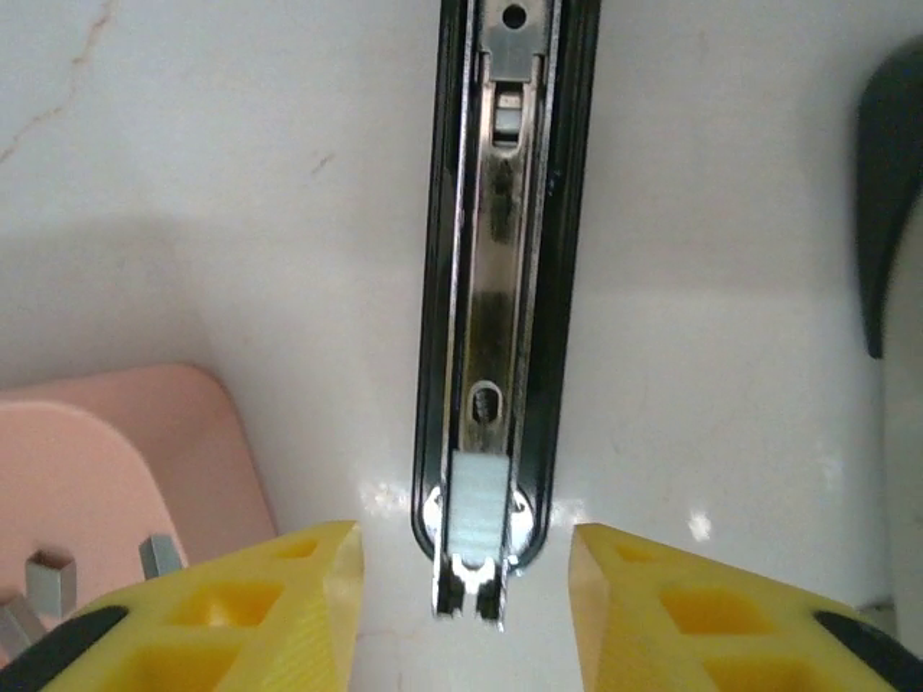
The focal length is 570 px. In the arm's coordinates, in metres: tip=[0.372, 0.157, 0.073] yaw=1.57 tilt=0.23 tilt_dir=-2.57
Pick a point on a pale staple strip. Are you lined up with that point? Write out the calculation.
Pale staple strip: at (476, 498)
Where the gripper would land: (480, 478)
Error right in the image ≈ 0.000 m
Error up in the image ≈ -0.005 m
Image right, in the arm's axes = (cos(yaw), sin(yaw)) = (cos(1.57), sin(1.57)) = (0.001, 1.000)
Image up, in the arm's axes = (-sin(yaw), cos(yaw)) = (-1.000, 0.001)
Move = error right * image right + error up * image up = 0.000 * (0.001, 1.000) + (-0.005) * (-1.000, 0.001) = (0.005, 0.000) m
New position = tip + move = (0.372, 0.157) + (0.005, 0.000) = (0.377, 0.157) m
Distance to move = sqrt(0.005^2 + 0.000^2) = 0.005 m
Lined up (within 0.02 m)? 0.005 < 0.02, so yes
